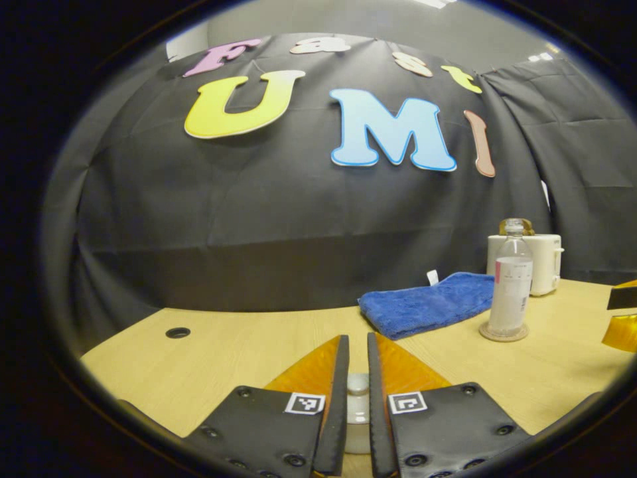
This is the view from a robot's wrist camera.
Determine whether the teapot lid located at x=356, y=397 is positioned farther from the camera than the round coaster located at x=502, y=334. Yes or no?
no

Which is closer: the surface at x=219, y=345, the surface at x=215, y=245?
the surface at x=219, y=345

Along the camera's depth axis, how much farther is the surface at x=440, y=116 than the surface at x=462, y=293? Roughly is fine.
13 cm

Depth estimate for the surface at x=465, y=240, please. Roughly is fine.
53 cm

